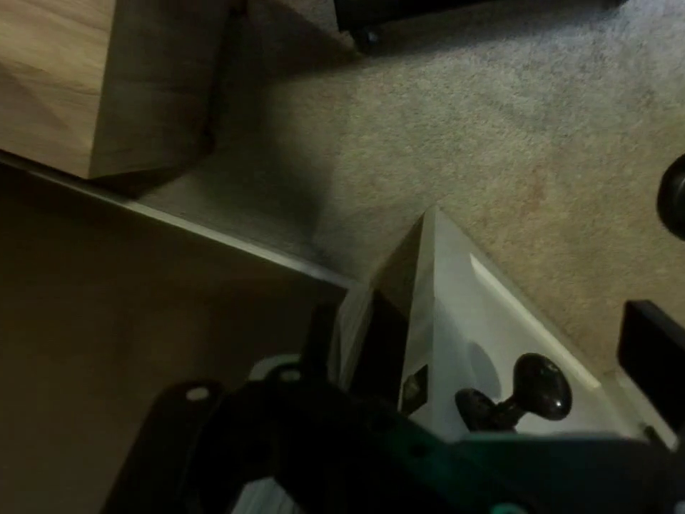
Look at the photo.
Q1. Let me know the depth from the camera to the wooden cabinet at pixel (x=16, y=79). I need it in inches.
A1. 31.8 inches

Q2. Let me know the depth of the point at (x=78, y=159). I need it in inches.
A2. 32.4 inches

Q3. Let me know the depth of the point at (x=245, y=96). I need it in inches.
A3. 48.4 inches

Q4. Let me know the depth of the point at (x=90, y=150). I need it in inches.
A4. 32.2 inches

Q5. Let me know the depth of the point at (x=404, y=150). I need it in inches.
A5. 47.2 inches

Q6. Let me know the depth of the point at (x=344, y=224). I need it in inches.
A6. 49.9 inches

